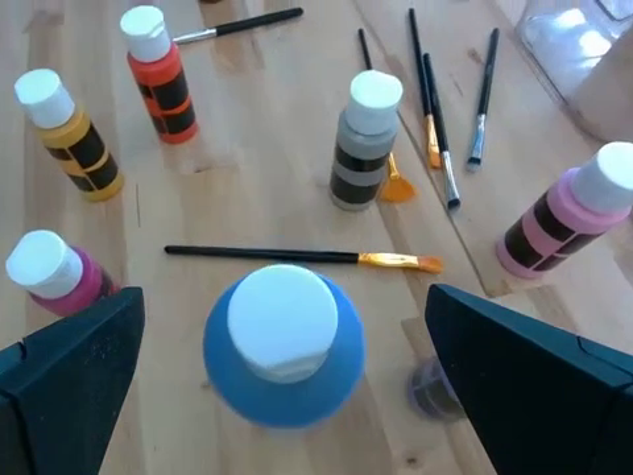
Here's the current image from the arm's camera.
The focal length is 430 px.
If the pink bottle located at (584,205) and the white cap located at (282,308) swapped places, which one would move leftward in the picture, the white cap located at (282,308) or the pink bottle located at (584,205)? The pink bottle.
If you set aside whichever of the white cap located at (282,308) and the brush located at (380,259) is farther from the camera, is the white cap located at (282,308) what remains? Yes.
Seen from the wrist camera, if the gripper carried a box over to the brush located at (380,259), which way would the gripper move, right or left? Right.
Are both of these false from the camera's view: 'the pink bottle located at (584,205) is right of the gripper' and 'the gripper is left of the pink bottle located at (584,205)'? No.
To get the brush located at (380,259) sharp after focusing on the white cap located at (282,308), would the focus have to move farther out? Yes.
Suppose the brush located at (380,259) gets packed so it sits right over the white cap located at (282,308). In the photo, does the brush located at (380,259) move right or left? Left.
